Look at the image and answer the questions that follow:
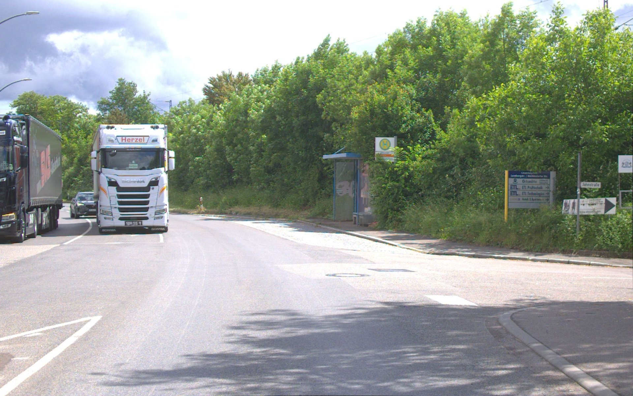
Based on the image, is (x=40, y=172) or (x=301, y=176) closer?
(x=40, y=172)

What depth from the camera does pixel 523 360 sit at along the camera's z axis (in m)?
9.96

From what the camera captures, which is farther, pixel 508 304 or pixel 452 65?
pixel 452 65

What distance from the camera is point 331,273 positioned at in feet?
67.9

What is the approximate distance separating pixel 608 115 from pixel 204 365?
23.4 m

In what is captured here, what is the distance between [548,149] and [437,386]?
23993 mm

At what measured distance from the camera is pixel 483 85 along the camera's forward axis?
38.0m

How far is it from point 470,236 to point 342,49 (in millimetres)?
27659

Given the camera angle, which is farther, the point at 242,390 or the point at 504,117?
the point at 504,117

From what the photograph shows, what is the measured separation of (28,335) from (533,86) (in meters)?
23.0

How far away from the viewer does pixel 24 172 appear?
3381 centimetres

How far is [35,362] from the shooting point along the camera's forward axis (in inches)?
385

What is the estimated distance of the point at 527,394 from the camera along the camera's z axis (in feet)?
27.0

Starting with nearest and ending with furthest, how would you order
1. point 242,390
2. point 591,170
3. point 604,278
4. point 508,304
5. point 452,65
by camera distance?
point 242,390, point 508,304, point 604,278, point 591,170, point 452,65

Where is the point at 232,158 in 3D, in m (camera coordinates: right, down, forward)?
(-5.59, -2.39, 77.11)

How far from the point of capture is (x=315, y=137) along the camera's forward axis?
5841 cm

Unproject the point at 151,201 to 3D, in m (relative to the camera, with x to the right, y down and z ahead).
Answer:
(-5.85, 0.28, 40.71)

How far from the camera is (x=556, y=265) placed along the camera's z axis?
2592cm

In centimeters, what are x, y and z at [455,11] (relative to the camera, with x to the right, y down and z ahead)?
(600, -769, 4796)

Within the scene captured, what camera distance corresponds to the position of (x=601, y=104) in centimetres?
3130

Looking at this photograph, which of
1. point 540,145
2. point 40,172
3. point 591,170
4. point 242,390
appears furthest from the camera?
point 40,172

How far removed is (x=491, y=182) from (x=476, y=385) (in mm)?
28489

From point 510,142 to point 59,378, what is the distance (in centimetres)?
2695
